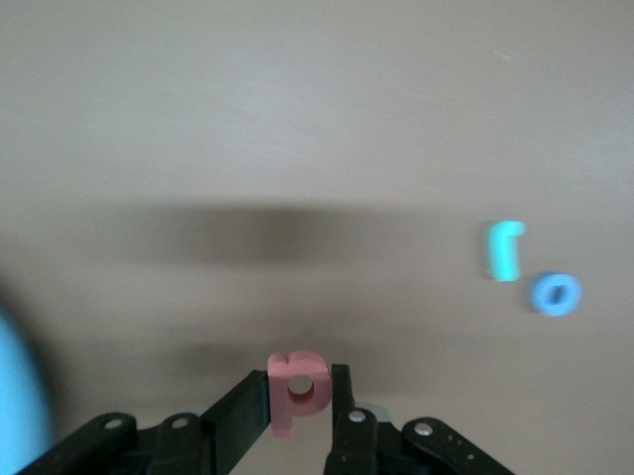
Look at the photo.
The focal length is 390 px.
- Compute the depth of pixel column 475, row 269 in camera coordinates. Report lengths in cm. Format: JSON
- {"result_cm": 21.3}
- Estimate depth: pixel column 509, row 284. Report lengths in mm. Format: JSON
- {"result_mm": 217}
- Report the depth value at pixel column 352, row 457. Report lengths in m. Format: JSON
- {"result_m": 0.091}
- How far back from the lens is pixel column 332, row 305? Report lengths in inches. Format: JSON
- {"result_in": 8.1}
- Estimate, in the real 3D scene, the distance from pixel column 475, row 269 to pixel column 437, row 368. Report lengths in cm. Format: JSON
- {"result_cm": 6.1}
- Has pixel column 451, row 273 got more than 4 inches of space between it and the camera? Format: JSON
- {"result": true}
